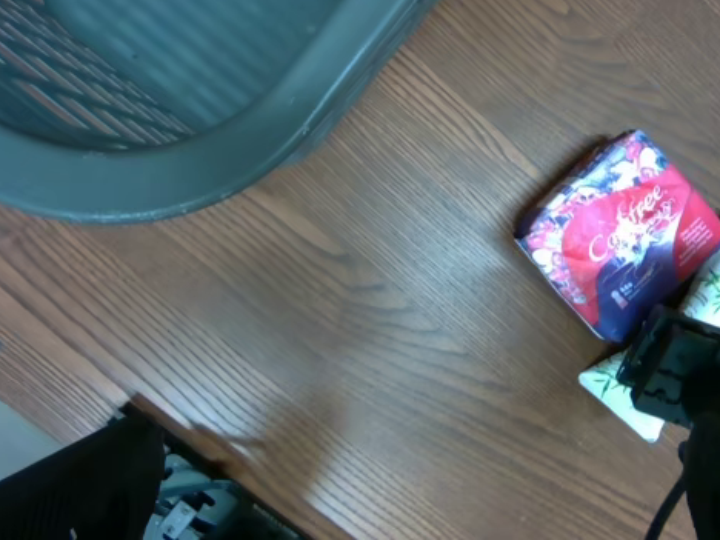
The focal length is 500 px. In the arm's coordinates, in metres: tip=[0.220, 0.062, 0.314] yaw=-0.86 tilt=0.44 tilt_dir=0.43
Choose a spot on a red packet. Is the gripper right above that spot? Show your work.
Red packet: at (623, 231)
Spot straight below the gripper: (364, 292)
Error right in the picture ≈ 0.193 m
Error up in the picture ≈ 0.052 m
Picture right, in the arm's axes = (cos(yaw), sin(yaw)) = (cos(-0.86), sin(-0.86)) = (0.652, -0.758)
Picture up, in the arm's axes = (-sin(yaw), cos(yaw)) = (0.758, 0.652)
Move = error right × picture right + error up × picture up = 0.193 × (0.652, -0.758) + 0.052 × (0.758, 0.652) = (0.165, -0.112) m
New position = tip + move = (0.220, 0.062) + (0.165, -0.112) = (0.385, -0.050) m
Length of the move = √(0.165² + (-0.112)²) = 0.199 m
Lined up (within 0.02 m)? 0.199 ≥ 0.02, so no
